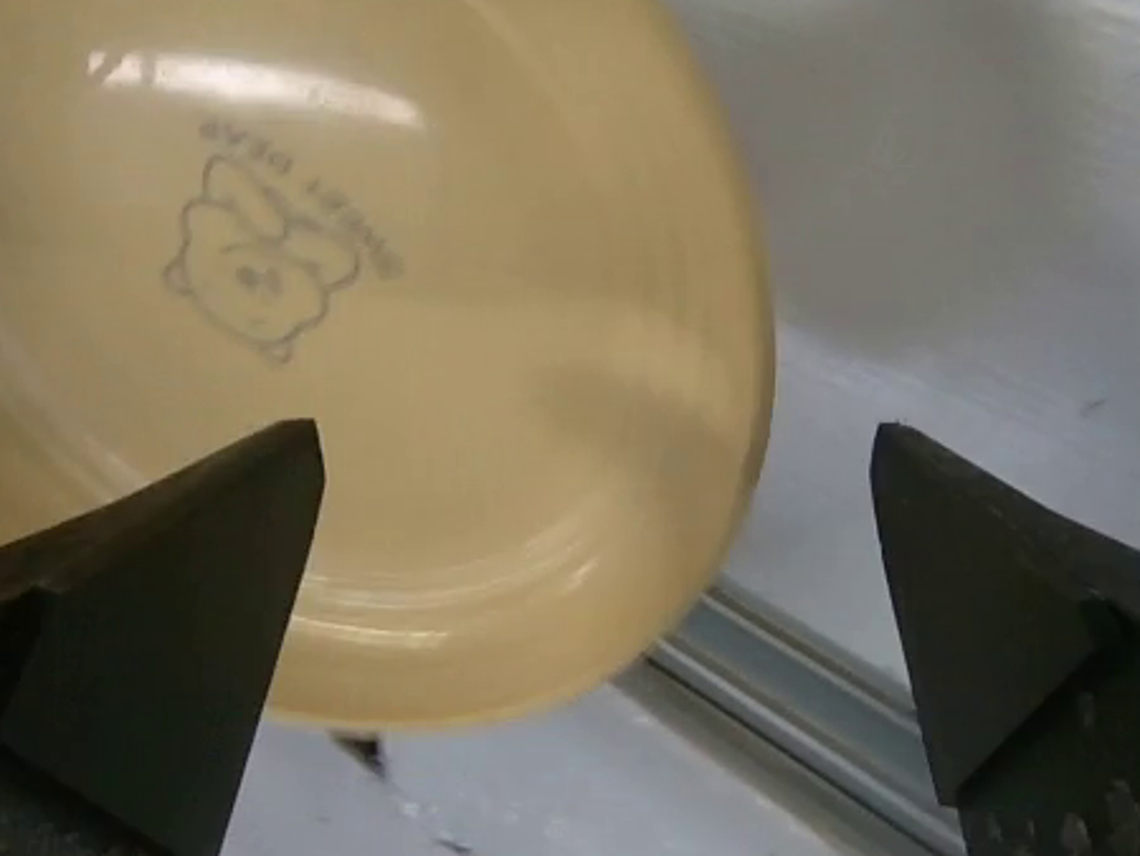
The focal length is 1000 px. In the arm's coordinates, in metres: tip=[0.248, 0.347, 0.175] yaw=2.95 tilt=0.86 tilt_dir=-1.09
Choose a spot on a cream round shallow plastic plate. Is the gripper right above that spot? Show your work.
Cream round shallow plastic plate: at (345, 138)
Spot straight below the gripper: (675, 408)
Error right in the image ≈ -0.056 m
Error up in the image ≈ 0.044 m
Image right, in the arm's axes = (cos(yaw), sin(yaw)) = (cos(2.95), sin(2.95)) = (-0.982, 0.190)
Image up, in the arm's axes = (-sin(yaw), cos(yaw)) = (-0.190, -0.982)
Move = error right * image right + error up * image up = -0.056 * (-0.982, 0.190) + 0.044 * (-0.190, -0.982) = (0.047, -0.054) m
Target = tip + move = (0.248, 0.347) + (0.047, -0.054) = (0.295, 0.293) m
Length of the move = sqrt(0.047^2 + (-0.054)^2) = 0.072 m
Lined up (within 0.02 m)? 0.072 >= 0.02, so no
